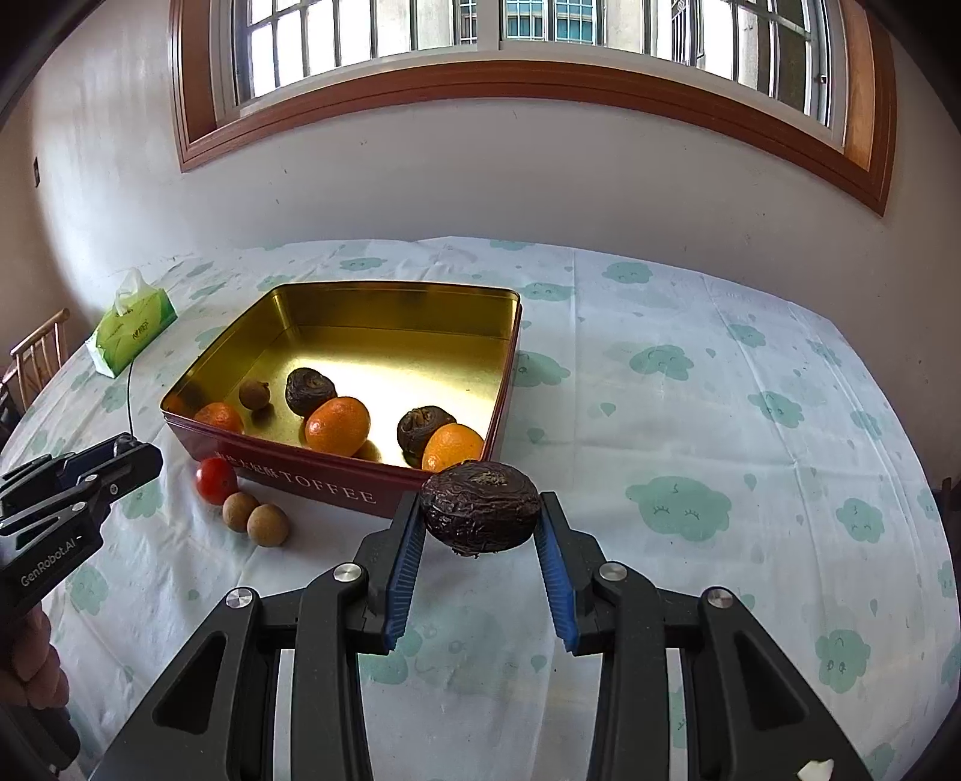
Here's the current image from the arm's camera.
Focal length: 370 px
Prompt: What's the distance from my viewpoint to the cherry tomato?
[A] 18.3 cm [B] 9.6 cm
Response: [A] 18.3 cm

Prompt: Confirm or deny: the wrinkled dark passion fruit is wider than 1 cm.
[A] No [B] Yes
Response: [B] Yes

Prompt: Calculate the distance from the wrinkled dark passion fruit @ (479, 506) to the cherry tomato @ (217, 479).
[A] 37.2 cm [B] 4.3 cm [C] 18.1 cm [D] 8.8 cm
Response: [C] 18.1 cm

